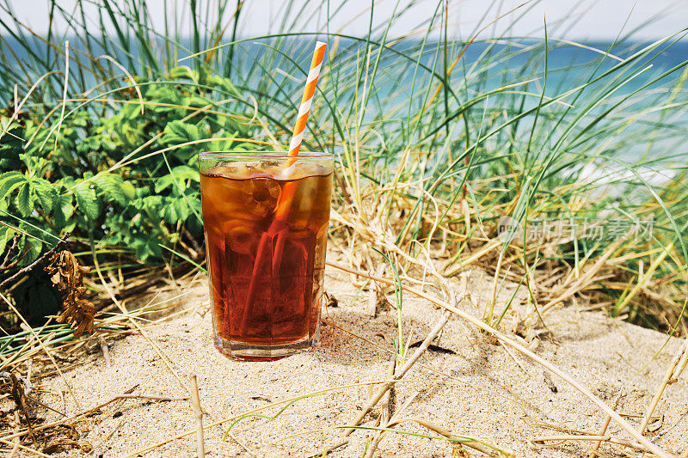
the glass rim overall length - 85 millimetres.
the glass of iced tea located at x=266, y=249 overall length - 134 millimetres.
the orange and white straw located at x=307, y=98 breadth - 7 millimetres.
